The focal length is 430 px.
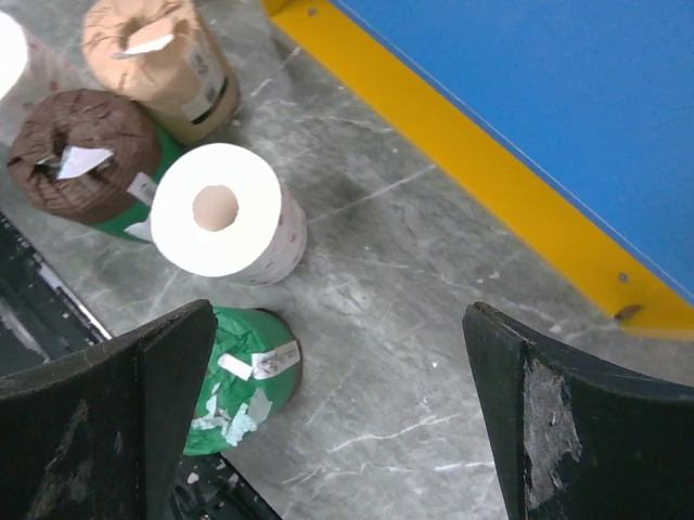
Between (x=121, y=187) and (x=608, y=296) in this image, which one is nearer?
(x=121, y=187)

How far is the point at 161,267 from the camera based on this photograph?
17.86 inches

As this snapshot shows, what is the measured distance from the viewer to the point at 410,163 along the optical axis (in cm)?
44.8

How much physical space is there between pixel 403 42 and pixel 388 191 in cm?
16.2

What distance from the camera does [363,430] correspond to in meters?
0.42

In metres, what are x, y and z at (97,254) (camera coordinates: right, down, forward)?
(-0.282, -0.003, 0.461)

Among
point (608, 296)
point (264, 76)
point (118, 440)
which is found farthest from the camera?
point (264, 76)

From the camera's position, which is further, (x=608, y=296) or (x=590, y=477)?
(x=608, y=296)

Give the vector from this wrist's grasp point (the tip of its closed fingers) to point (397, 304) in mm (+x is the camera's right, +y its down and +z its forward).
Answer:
(45, 31, 280)

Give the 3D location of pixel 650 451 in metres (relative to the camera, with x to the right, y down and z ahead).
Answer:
(0.043, 0.028, 0.061)

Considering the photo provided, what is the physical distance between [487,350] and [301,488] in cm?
35.8

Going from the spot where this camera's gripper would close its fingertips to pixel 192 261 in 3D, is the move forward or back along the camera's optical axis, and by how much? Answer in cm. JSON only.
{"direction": "forward", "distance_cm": 18.3}

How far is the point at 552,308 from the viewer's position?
41.8cm

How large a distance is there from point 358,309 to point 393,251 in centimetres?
6.8

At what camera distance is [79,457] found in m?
0.07

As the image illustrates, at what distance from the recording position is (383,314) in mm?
429

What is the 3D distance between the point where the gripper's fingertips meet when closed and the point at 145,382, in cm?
7.0

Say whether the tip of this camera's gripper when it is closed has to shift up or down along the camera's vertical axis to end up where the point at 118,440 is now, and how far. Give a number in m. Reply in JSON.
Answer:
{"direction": "down", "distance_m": 0.020}

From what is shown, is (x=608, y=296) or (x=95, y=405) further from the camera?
(x=608, y=296)

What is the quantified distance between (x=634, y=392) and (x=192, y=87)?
16.25 inches

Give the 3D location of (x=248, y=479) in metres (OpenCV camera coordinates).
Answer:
(-0.105, 0.220, 0.417)

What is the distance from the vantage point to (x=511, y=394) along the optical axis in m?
0.11

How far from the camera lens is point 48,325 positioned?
45.2 centimetres

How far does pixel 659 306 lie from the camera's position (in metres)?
0.38

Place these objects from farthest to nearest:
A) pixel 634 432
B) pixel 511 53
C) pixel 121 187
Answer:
1. pixel 121 187
2. pixel 511 53
3. pixel 634 432

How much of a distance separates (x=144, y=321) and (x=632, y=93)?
1.568 ft

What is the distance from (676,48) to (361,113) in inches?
10.75
